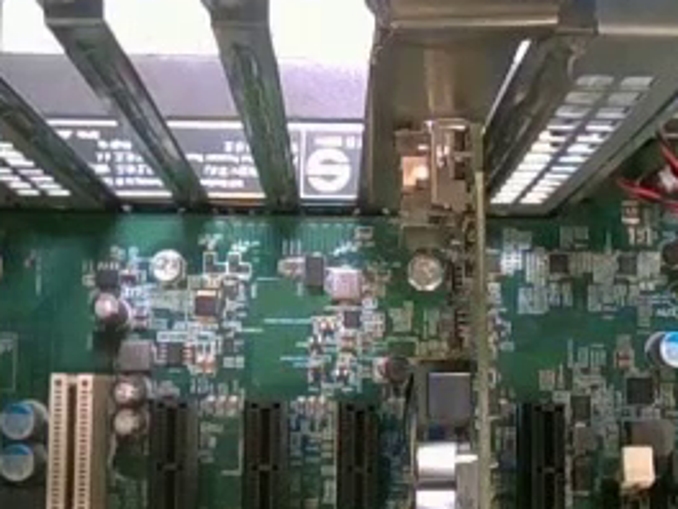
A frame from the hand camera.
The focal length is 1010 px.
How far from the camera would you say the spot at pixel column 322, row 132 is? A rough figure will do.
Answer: 18 centimetres
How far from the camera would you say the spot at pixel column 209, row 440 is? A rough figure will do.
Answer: 23 centimetres
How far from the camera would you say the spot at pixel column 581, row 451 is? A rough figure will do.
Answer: 22 centimetres
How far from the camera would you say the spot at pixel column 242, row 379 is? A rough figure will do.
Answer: 23 centimetres
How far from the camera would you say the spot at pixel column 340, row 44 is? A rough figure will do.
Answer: 14 centimetres
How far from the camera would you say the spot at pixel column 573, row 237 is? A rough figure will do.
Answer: 23 centimetres
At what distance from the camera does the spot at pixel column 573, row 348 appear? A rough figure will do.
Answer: 23 centimetres
